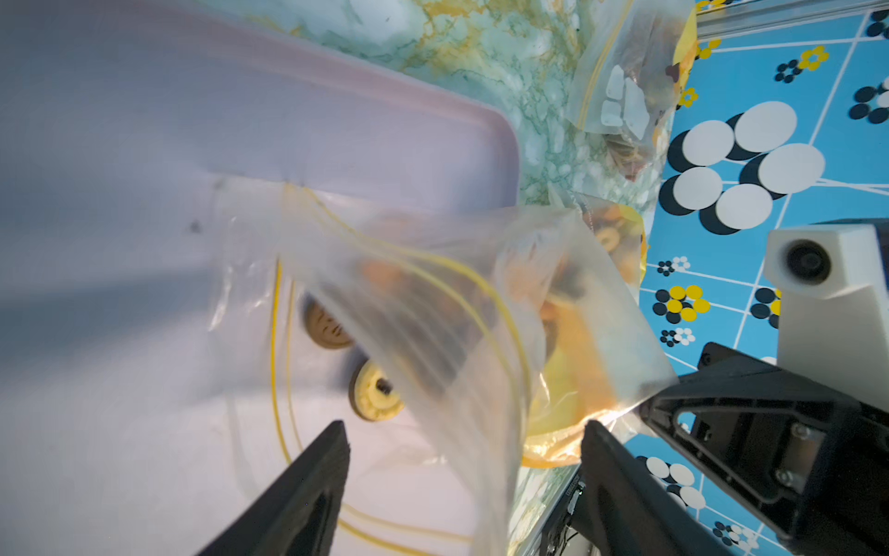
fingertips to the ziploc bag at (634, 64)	35.2 centimeters
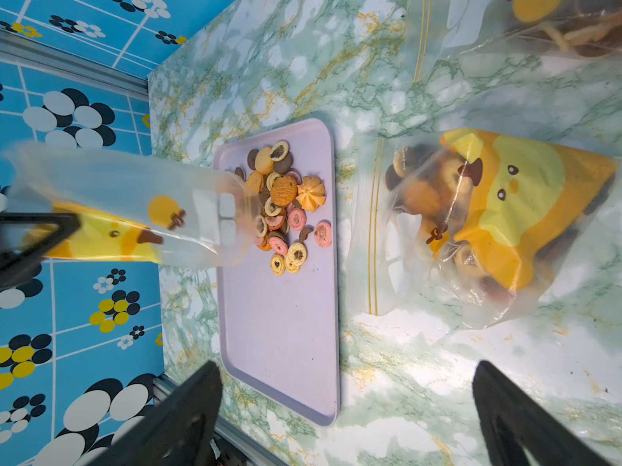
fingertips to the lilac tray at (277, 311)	32.0 centimeters
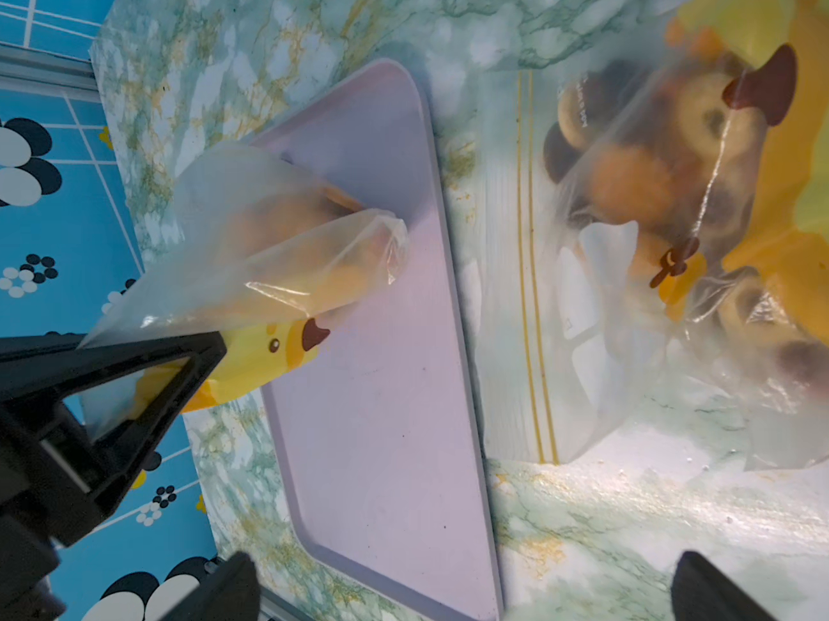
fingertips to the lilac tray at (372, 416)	25.9 centimeters
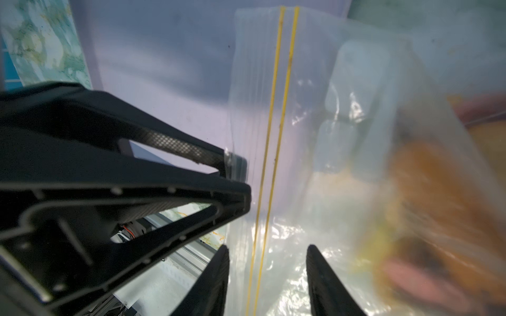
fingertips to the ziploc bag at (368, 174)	8.5 centimeters
